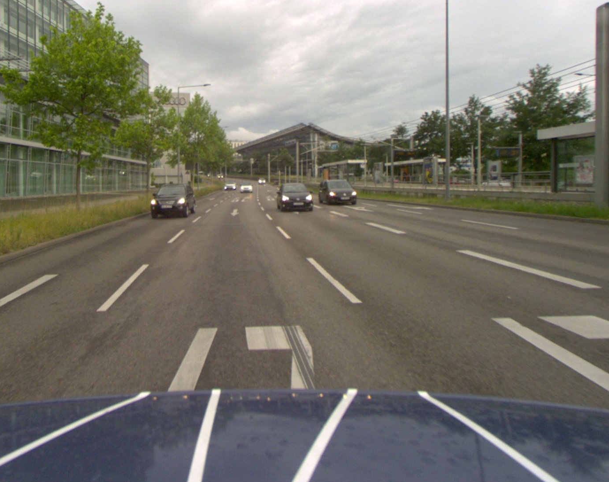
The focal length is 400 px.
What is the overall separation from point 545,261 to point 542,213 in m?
8.82

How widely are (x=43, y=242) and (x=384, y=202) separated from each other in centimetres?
2196

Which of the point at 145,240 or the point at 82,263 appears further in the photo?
the point at 145,240

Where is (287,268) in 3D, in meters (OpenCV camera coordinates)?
(-0.40, 0.52, 7.99)

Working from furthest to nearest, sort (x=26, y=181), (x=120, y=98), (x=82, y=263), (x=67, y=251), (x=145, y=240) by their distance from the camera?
(x=26, y=181) > (x=120, y=98) > (x=145, y=240) > (x=67, y=251) > (x=82, y=263)

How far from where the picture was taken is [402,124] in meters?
82.2

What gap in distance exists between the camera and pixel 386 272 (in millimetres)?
7715

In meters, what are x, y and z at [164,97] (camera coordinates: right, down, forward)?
(-10.17, -10.32, 26.85)

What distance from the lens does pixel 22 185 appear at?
27.0 metres

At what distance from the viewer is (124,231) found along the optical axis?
1409cm

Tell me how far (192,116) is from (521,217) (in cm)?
3467

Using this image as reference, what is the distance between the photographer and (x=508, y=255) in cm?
944

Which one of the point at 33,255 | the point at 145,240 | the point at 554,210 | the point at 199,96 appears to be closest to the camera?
the point at 33,255

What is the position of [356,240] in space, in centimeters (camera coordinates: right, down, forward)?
(126, -5, 1154)

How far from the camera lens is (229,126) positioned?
70422mm

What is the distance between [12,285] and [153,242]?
16.3 ft

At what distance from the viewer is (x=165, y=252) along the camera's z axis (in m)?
9.72

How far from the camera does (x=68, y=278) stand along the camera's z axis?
6.91 meters

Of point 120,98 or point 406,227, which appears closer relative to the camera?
point 406,227

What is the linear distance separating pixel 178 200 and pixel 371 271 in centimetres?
1282

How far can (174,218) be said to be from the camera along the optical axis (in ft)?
62.5

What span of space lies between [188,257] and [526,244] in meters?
7.97

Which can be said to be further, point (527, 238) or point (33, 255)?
point (527, 238)
